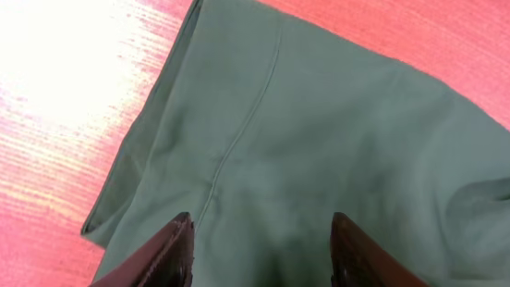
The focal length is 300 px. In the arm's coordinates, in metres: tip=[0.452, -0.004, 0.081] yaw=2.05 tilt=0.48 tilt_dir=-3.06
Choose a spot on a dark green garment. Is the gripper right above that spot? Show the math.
Dark green garment: at (294, 129)
Spot straight below the gripper: (234, 174)
Error right in the picture: about 0.036 m
Error up in the picture: about 0.028 m
Picture right, in the arm's axes = (cos(yaw), sin(yaw)) = (cos(2.05), sin(2.05)) = (-0.461, 0.887)
Picture up, in the arm's axes = (-sin(yaw), cos(yaw)) = (-0.887, -0.461)
Move = error right * picture right + error up * picture up = 0.036 * (-0.461, 0.887) + 0.028 * (-0.887, -0.461) = (-0.041, 0.019) m
New position = tip + move = (0.452, -0.004) + (-0.041, 0.019) = (0.411, 0.015) m
Length of the move = sqrt((-0.041)^2 + 0.019^2) = 0.045 m
Lined up (within 0.02 m)? 0.045 >= 0.02, so no
